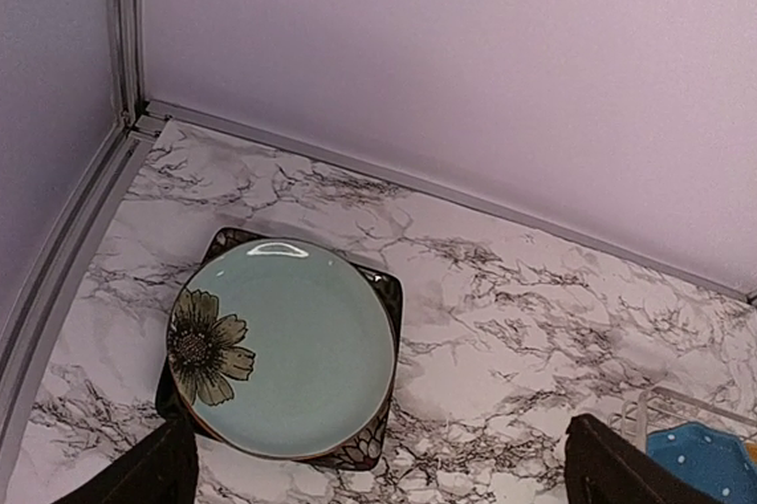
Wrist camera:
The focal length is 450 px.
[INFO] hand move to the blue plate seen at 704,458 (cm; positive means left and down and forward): (-30.5, 24.0, 11.8)
